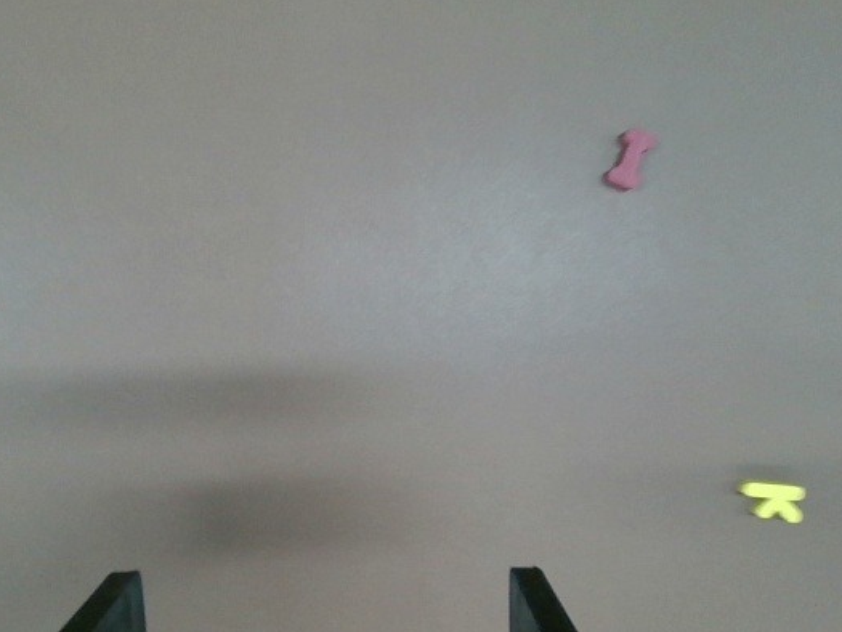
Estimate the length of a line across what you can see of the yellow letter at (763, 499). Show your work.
Physical size ≈ 3.0 cm
Edges: (743, 496), (797, 504)
Size in pixels = √((797 − 743)² + (504 − 496)²) = 55 px
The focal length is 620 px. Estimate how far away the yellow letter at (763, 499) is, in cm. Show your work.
Distance from the camera = focal length × physical size ÷ size in pixels = 620 × 3.0 ÷ 55 = 33.8 cm
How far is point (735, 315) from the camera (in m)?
0.346
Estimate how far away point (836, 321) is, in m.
0.345
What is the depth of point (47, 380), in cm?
35.2
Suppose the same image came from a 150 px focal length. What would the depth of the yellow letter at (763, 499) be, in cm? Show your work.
Distance from the camera = focal length × physical size ÷ size in pixels = 150 × 3.0 ÷ 55 = 8.2 cm
